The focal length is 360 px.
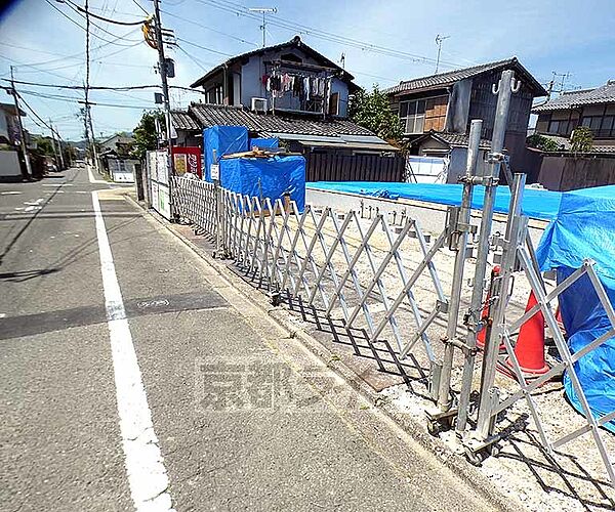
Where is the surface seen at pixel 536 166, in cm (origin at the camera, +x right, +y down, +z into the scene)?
(1345, -527, 2130)

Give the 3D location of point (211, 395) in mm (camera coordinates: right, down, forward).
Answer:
(-699, 1020, 2645)

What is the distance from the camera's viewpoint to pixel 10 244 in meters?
7.04

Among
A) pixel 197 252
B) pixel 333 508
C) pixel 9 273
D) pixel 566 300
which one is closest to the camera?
pixel 333 508

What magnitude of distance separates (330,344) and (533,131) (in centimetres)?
3145

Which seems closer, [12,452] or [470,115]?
[12,452]

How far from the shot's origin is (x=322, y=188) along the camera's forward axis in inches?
473

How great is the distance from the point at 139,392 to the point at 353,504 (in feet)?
5.56

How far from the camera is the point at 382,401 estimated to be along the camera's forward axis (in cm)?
259

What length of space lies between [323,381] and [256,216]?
3.40m

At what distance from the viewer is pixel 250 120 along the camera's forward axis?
57.1 feet

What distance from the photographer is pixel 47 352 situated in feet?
10.4

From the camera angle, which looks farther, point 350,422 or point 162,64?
point 162,64

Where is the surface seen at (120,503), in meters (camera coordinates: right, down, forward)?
(-0.92, 1.22, 1.79)

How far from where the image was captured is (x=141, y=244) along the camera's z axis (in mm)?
7375

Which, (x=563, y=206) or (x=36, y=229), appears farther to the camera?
(x=36, y=229)

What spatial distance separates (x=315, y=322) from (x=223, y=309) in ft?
3.68

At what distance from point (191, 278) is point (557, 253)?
4448mm

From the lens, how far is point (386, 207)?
31.1 ft

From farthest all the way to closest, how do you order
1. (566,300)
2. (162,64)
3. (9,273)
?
(162,64) > (9,273) > (566,300)

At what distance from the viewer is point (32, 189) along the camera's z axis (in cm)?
1825

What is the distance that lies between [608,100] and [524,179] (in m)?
25.3

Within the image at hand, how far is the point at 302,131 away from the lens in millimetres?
17641
